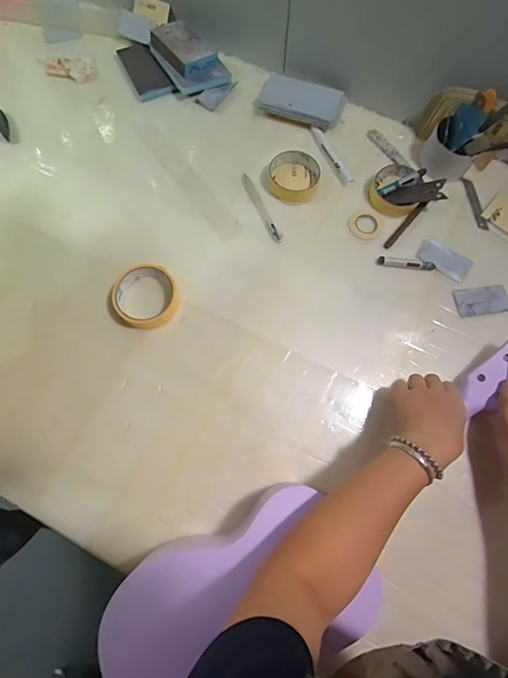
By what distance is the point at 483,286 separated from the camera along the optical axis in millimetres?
539

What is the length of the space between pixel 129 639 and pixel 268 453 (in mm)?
231

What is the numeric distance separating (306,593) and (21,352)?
0.460 meters

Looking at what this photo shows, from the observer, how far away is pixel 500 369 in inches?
18.32

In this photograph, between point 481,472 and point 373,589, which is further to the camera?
point 481,472

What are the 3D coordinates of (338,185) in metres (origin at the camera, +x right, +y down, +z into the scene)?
(0.138, -0.250, 0.604)

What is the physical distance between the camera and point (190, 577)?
37.3cm

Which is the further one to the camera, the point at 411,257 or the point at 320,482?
the point at 411,257

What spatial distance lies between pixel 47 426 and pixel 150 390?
139 mm

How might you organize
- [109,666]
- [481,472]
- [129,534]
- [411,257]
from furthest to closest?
1. [411,257]
2. [481,472]
3. [129,534]
4. [109,666]

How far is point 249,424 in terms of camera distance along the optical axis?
1.599ft

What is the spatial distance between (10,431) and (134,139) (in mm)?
495

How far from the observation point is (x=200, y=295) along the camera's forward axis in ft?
1.748

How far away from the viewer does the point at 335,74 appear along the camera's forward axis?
0.728m

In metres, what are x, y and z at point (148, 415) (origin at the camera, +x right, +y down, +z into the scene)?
(-0.139, 0.100, 0.486)

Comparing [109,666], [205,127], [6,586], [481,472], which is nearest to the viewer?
[109,666]

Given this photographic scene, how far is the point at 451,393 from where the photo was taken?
0.439m

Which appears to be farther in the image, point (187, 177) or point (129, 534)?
point (187, 177)

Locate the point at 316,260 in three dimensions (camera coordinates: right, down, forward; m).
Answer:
(0.095, -0.119, 0.558)

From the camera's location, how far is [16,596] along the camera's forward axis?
1.367 metres

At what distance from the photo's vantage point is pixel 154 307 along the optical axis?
53.4 cm

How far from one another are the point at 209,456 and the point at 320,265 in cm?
31.5

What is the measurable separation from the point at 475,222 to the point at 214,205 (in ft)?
1.332
